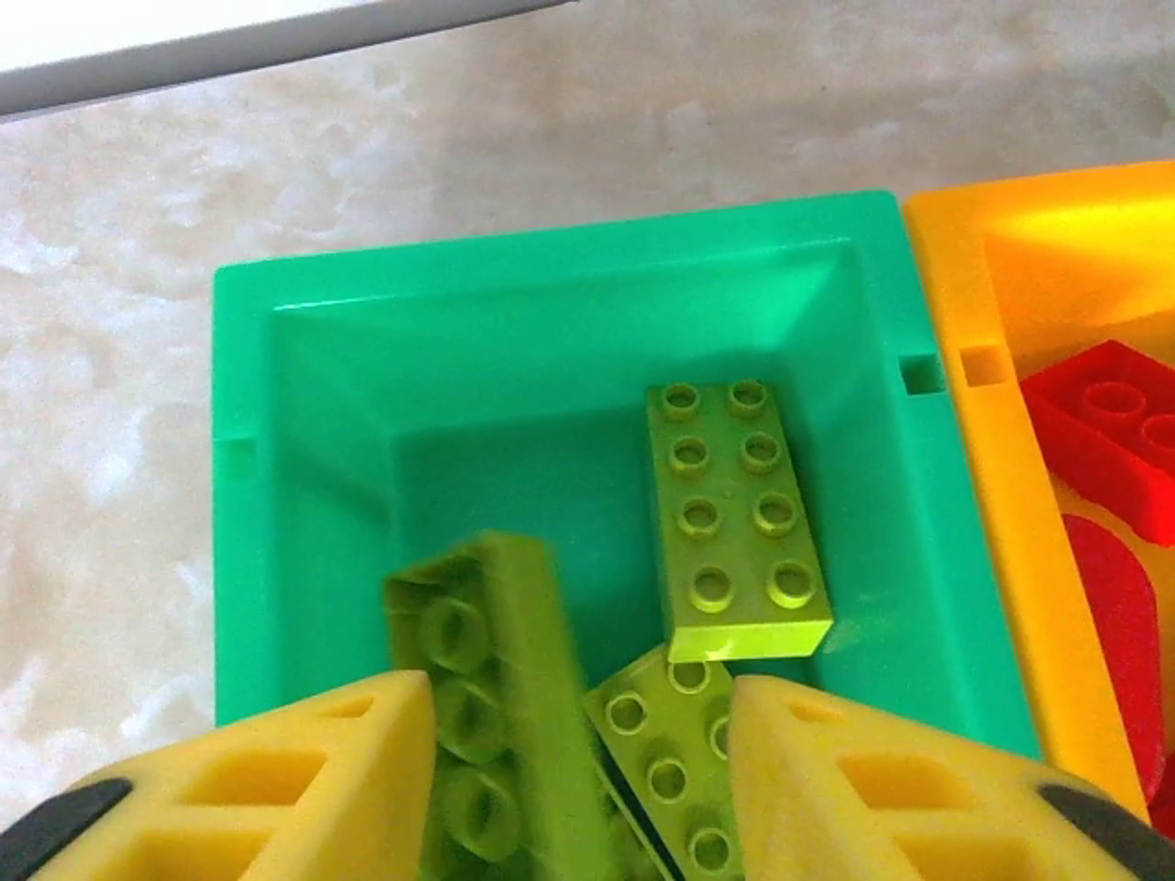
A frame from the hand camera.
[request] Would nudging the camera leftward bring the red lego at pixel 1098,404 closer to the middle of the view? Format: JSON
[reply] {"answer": "no"}
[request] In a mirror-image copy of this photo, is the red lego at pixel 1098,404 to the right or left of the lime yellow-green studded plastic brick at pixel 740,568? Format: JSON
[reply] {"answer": "left"}
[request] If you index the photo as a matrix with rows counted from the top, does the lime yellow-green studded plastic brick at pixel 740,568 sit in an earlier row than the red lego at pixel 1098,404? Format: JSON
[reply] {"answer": "no"}
